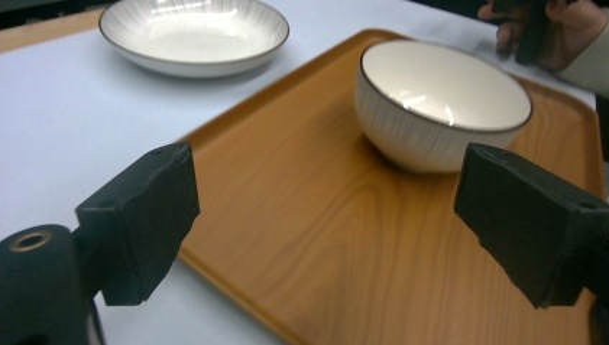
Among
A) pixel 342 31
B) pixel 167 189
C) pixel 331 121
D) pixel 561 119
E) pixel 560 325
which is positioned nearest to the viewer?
pixel 167 189

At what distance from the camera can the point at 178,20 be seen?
0.359 m

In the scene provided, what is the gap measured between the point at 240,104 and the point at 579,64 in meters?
0.405

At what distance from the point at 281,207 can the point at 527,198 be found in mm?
144

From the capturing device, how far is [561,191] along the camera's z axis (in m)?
0.068

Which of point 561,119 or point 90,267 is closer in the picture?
point 90,267

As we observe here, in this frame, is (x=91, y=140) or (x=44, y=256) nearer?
(x=44, y=256)

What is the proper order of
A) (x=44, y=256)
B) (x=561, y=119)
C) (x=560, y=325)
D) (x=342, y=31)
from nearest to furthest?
1. (x=44, y=256)
2. (x=560, y=325)
3. (x=561, y=119)
4. (x=342, y=31)

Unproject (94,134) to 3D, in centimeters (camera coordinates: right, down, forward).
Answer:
(-15.3, -2.7, 22.8)

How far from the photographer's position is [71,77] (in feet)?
0.909

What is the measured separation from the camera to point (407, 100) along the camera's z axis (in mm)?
258

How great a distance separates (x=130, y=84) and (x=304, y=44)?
202mm

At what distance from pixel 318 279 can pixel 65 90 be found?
0.262 metres

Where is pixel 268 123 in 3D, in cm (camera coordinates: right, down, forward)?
(-3.0, -4.0, 25.8)

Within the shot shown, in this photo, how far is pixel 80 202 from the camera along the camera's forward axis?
0.607 feet

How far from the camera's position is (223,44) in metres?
0.346

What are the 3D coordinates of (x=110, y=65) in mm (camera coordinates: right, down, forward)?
(-185, -102, 298)

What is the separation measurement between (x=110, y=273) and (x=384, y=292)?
13.8 cm

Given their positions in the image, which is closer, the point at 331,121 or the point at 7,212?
the point at 7,212

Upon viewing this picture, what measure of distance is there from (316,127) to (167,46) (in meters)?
0.191

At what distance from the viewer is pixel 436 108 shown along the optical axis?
255 mm

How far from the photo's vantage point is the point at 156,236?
7.3 centimetres

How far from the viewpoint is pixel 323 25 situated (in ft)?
1.425
